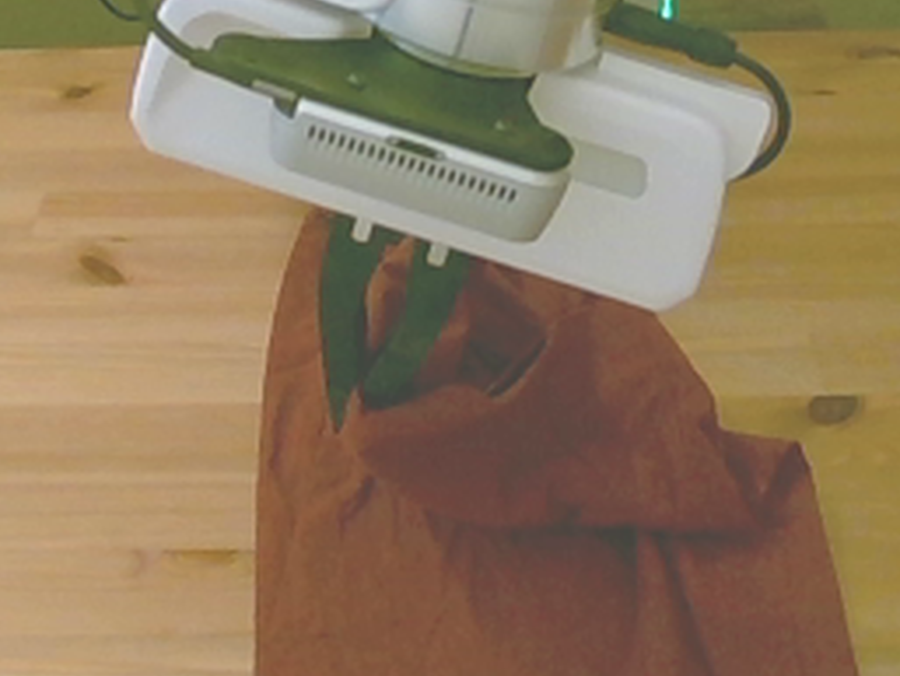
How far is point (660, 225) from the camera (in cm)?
44.8
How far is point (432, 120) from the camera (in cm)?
44.8
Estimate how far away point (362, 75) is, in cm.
44.9
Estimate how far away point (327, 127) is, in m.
0.46
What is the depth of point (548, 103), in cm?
43.7
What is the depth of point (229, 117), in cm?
46.3
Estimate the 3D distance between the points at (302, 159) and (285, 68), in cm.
3.3
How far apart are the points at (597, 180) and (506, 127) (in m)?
0.03
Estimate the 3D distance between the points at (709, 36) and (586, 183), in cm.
6.1
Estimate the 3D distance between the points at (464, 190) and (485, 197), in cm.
0.7
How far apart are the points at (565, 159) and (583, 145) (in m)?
0.007
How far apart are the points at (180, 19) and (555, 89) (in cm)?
12.3
